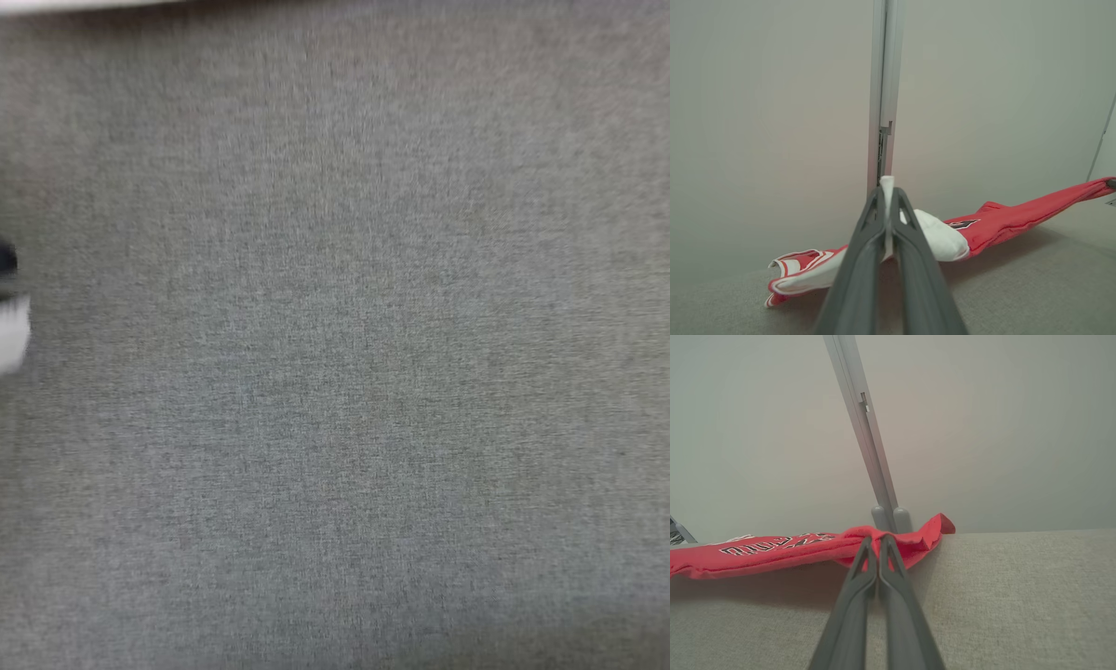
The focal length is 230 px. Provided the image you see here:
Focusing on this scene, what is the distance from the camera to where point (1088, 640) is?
14.4cm

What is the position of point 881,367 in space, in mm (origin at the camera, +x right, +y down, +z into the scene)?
(-22, -233, 413)

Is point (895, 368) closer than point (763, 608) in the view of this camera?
No

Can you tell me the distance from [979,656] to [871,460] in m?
0.443

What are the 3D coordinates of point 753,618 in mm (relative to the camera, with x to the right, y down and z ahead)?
(-136, 114, 203)

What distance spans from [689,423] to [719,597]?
0.595m

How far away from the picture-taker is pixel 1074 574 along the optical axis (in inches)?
7.59

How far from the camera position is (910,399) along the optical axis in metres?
0.426

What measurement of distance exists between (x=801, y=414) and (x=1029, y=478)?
479 millimetres

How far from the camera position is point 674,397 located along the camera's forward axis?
55.5cm

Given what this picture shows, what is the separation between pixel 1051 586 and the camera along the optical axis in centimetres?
18.6

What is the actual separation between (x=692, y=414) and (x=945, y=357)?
2.107ft

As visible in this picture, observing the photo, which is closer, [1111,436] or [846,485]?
[1111,436]

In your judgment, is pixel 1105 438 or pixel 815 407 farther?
pixel 815 407

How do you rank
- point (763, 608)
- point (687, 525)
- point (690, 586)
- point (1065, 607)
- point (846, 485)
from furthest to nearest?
1. point (687, 525)
2. point (846, 485)
3. point (690, 586)
4. point (763, 608)
5. point (1065, 607)

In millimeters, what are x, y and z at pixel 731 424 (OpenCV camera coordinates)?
(-411, -198, 561)

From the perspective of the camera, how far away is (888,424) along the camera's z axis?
0.459 m

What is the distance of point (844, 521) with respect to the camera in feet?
2.111

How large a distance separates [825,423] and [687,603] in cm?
40.7

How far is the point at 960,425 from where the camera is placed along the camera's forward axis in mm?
423

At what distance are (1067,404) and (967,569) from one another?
315 millimetres

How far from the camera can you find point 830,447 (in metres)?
0.533

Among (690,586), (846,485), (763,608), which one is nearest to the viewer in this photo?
(763,608)
